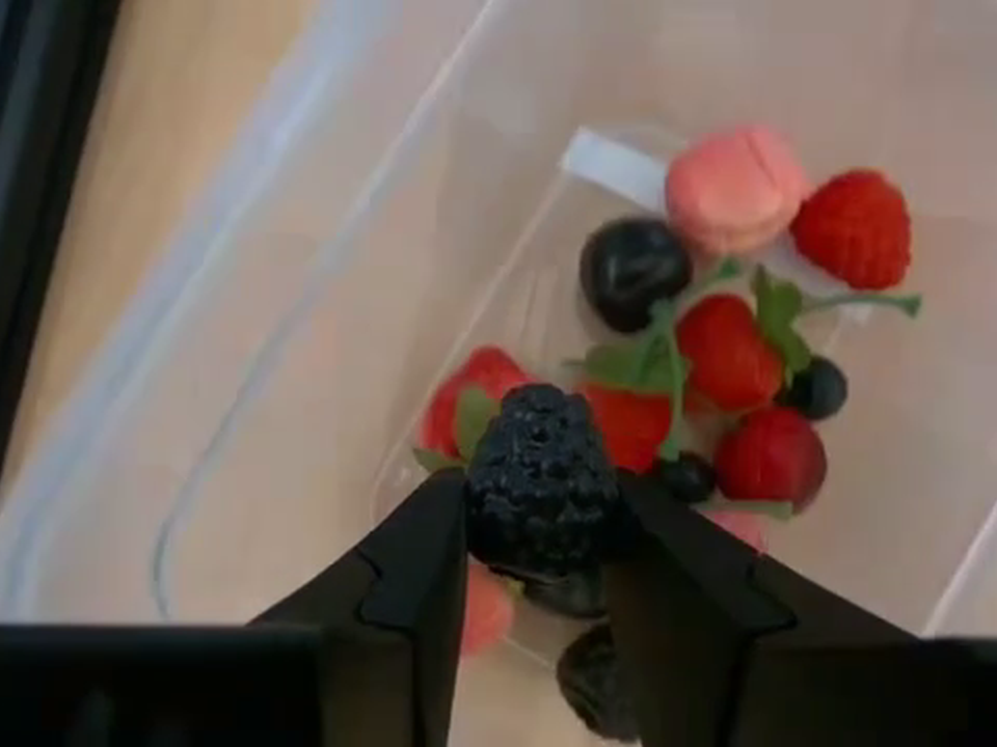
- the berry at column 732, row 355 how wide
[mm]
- My estimate is 18mm.
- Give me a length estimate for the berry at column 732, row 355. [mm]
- Somewhere around 25mm.
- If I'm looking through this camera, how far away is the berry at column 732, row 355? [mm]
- 144mm or so.
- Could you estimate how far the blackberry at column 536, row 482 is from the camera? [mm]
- The depth is 92mm.
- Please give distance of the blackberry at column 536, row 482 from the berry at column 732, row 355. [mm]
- The distance is about 72mm.
